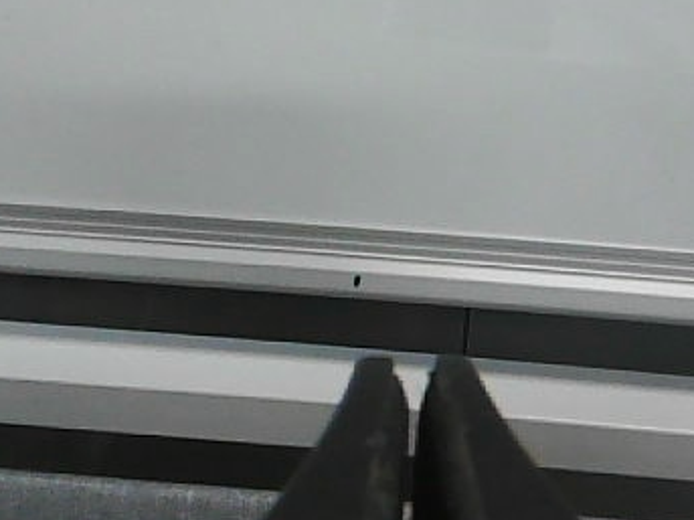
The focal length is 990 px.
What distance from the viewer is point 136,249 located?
26.7cm

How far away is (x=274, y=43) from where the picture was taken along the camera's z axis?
0.223m

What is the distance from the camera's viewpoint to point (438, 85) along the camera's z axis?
0.727 ft

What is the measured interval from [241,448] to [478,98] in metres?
0.149

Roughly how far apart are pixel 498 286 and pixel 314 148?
0.059m

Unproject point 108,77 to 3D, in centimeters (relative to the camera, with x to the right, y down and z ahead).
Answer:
(-5.6, -4.3, 23.7)

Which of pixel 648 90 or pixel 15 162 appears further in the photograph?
pixel 15 162

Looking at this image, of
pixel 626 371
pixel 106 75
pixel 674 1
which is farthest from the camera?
pixel 626 371

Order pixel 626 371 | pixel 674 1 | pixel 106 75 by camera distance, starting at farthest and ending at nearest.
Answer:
pixel 626 371
pixel 106 75
pixel 674 1

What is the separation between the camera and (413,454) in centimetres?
10.6

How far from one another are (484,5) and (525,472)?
0.140 meters

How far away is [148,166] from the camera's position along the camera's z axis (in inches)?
9.93

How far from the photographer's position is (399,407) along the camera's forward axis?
99 millimetres

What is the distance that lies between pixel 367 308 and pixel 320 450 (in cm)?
18.2

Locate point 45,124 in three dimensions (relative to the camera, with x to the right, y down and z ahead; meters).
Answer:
(-0.074, -0.033, 0.249)

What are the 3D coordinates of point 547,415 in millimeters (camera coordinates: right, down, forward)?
(56, 43, 281)

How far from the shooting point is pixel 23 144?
0.834 feet

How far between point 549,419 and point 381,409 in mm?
192

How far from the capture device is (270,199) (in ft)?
0.826

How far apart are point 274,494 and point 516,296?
0.118 metres

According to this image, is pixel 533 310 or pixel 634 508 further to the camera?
pixel 634 508

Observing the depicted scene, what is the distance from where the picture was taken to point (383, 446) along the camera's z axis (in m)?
0.092

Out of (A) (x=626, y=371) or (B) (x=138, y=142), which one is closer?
(B) (x=138, y=142)
